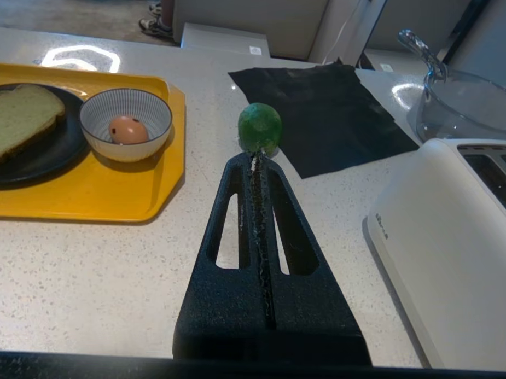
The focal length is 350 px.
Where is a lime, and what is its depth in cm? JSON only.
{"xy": [259, 128], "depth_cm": 48.0}
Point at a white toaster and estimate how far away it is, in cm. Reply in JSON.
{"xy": [473, 242], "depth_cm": 28.6}
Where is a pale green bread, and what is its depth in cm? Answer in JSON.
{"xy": [1, 120], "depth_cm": 46.1}
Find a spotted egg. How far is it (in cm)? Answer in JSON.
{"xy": [128, 129], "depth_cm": 44.9}
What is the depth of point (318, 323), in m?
0.073
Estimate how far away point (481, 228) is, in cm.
28.0
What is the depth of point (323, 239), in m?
0.428
